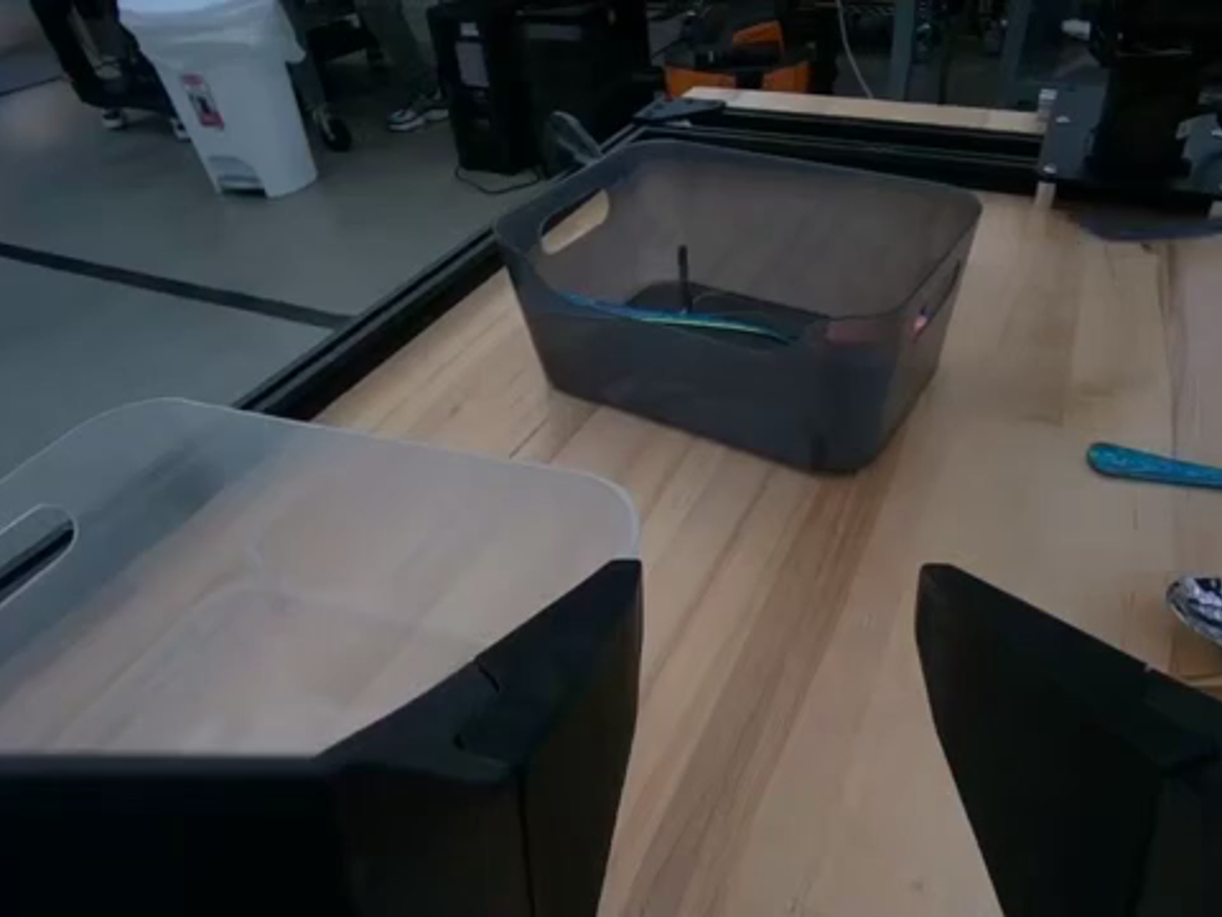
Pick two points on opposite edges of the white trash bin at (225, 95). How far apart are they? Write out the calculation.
Actual size ≈ 45.3 cm
Edges: (176, 115), (298, 47)
Size in pixels = sqrt((298 - 176)^2 + (115 - 47)^2) = 140 px
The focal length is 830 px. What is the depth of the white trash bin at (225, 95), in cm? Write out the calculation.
Distance = focal length * actual size / size in pixels = 830 * 45.3 / 140 = 268.6 cm
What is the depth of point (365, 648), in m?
0.286
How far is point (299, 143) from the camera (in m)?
2.829
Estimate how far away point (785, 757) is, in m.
0.250
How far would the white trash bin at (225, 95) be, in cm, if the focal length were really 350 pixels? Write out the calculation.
Distance = focal length * actual size / size in pixels = 350 * 45.3 / 140 = 113.2 cm
